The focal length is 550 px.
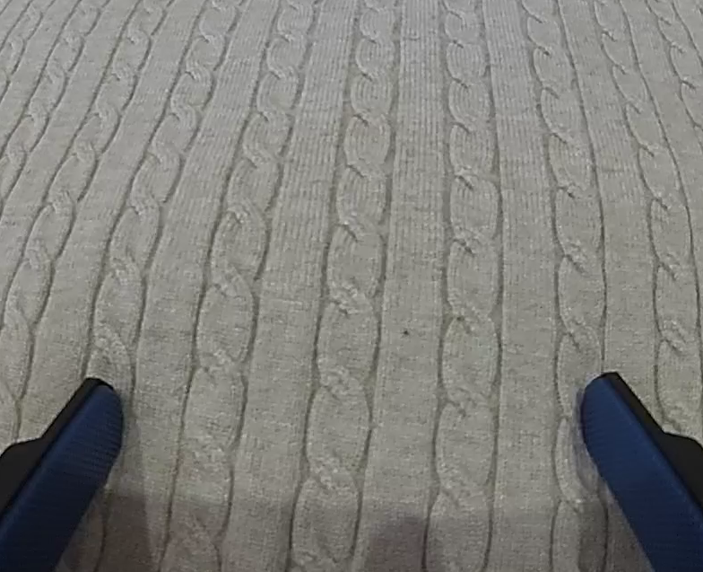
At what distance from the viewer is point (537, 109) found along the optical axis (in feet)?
0.455

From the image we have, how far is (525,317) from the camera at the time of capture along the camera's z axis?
115mm

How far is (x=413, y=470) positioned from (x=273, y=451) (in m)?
0.027

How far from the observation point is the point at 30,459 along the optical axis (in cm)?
7.9

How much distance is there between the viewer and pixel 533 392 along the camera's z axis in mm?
108

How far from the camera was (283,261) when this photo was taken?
0.400 feet

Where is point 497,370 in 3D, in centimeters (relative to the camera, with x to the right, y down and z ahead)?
(3.0, 1.7, 11.0)

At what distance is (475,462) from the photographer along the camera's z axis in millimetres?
103

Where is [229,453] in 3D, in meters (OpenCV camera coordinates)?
(-0.024, 0.033, 0.105)

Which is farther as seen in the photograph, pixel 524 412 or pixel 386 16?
pixel 386 16

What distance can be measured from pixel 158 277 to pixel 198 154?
1.39 inches

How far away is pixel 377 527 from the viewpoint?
0.098 meters

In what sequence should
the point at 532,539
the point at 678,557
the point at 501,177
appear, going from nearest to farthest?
the point at 678,557
the point at 532,539
the point at 501,177

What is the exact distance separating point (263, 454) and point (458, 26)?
0.132m

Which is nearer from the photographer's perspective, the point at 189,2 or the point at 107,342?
the point at 107,342

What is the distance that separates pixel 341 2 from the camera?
16.1 centimetres

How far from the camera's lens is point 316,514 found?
100 mm

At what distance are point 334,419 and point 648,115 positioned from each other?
0.118 m

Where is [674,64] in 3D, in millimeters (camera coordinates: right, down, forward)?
(102, -68, 143)

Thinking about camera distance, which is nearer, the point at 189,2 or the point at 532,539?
the point at 532,539

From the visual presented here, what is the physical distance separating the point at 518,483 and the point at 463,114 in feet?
0.300

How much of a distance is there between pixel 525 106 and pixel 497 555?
110mm

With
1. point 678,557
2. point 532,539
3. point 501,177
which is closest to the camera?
point 678,557
